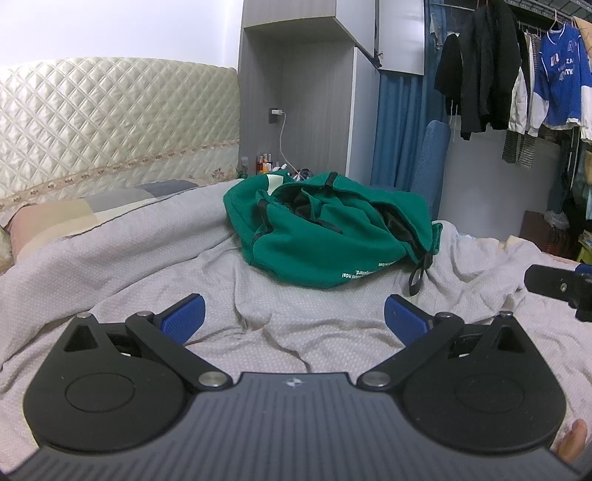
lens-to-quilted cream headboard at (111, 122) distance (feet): 2.1
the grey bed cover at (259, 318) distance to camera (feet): 1.3
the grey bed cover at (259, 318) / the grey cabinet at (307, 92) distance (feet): 4.5
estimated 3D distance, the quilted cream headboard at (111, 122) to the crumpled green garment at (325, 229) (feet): 2.3
